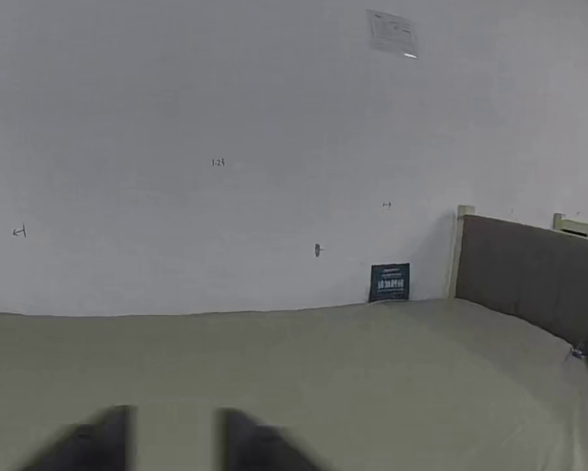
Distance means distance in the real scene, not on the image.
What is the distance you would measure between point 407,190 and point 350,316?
524 millimetres

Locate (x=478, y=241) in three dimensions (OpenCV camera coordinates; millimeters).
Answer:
(680, 12, 1272)

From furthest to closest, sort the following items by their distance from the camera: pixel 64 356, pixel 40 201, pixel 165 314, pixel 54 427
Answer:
pixel 165 314 > pixel 40 201 > pixel 64 356 > pixel 54 427

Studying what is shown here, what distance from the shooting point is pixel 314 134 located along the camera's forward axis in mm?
1201

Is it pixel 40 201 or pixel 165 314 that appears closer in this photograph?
pixel 40 201

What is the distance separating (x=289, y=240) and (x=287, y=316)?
0.250 m

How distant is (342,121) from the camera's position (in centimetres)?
123.1

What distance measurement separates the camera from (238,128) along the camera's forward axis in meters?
1.112

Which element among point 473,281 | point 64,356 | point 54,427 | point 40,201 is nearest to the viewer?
point 54,427

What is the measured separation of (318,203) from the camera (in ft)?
4.048

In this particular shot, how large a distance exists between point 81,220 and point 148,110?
0.399 metres

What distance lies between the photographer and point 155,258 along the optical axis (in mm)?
1070

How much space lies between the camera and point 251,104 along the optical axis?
1118 millimetres

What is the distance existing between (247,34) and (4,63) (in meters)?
0.789

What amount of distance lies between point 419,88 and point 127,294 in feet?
4.215

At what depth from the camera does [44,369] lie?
24.35 inches

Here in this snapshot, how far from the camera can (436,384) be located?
2.389 ft

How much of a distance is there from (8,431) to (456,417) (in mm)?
790

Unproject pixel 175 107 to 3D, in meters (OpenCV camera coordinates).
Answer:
(-0.340, -0.396, 1.039)

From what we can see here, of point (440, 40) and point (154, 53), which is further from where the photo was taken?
point (440, 40)

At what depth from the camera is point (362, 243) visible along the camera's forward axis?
1.312 meters

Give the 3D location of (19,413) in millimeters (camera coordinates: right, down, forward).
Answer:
(-450, 312, 456)

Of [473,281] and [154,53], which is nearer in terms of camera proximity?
[154,53]
